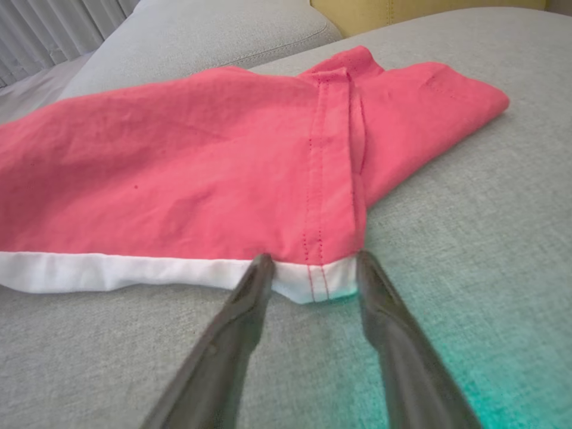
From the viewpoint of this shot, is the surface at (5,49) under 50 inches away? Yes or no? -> No.
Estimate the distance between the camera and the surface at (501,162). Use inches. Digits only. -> 5.0
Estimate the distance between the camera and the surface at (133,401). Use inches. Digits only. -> 3.8
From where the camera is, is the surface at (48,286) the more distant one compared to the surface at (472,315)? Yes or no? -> Yes.
